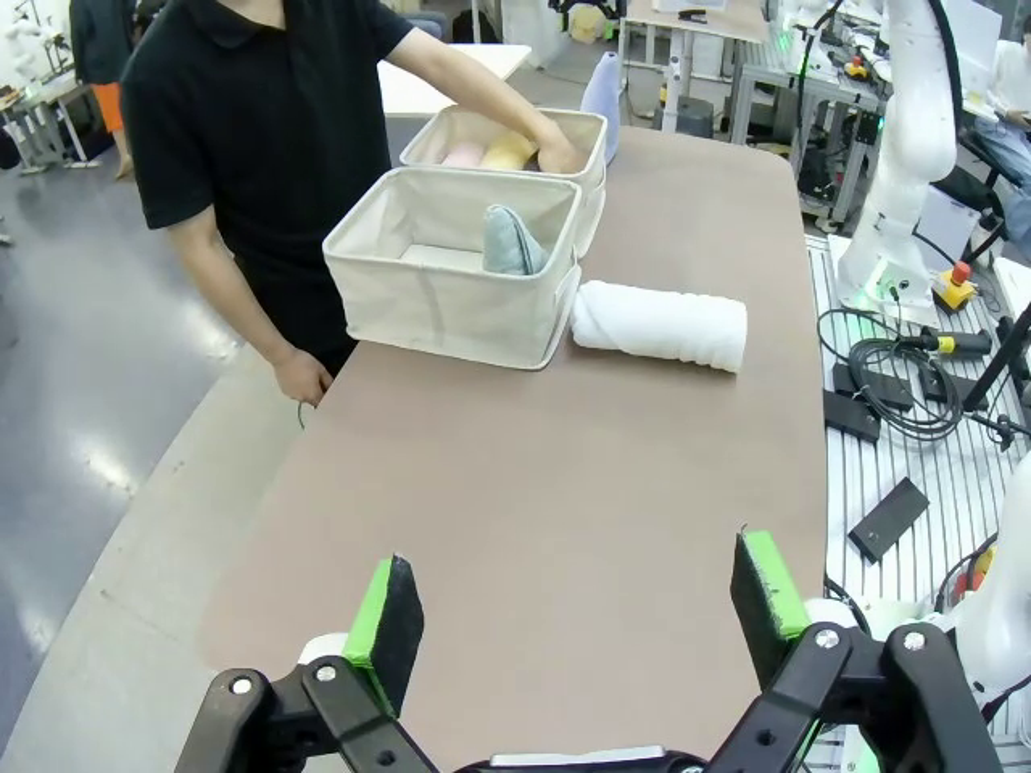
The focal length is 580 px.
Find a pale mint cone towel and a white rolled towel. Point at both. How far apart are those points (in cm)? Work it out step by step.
Pale mint cone towel: pixel (511, 243), depth ≈ 59.9 cm
White rolled towel: pixel (661, 322), depth ≈ 65.9 cm
Gap across the image ≈ 18.9 cm
Depth gap = 65.9 - 59.9 = 6.0 cm
Distance = sqrt(gap across the image^2 + depth gap^2) = sqrt(18.9^2 + 6.0^2) = 19.8 cm
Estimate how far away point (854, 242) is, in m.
0.986
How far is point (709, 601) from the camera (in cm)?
51.4
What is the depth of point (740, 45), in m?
2.029
